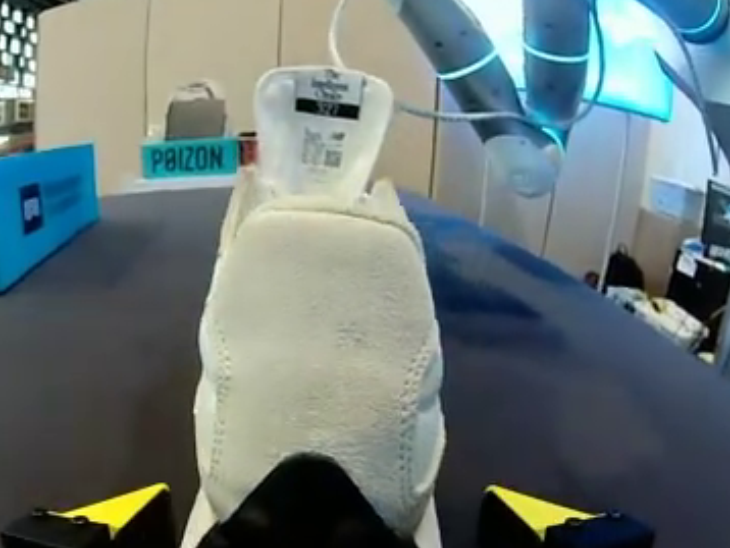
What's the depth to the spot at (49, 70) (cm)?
193.4 centimeters
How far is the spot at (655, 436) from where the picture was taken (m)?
0.202 meters
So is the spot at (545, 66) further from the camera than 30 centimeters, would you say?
yes
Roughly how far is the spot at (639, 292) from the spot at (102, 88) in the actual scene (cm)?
335.2 centimeters
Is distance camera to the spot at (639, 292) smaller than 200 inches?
yes
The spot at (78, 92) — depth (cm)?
201.3 centimeters
